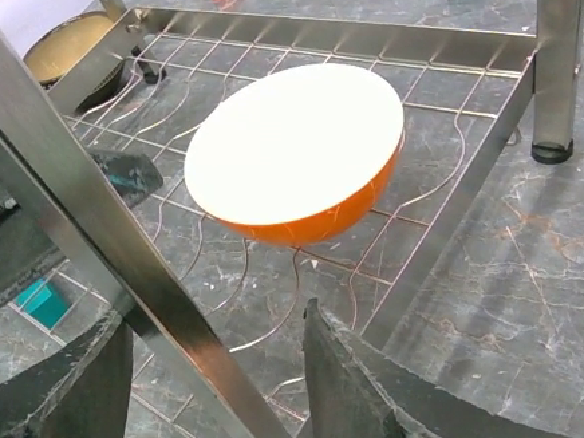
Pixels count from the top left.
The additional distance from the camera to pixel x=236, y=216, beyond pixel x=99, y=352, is 7 inches.
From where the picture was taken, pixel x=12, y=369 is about 16 inches away.
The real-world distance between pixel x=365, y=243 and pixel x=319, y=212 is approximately 5 inches.
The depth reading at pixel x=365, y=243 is 15 inches.
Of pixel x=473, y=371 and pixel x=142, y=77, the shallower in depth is pixel x=473, y=371.
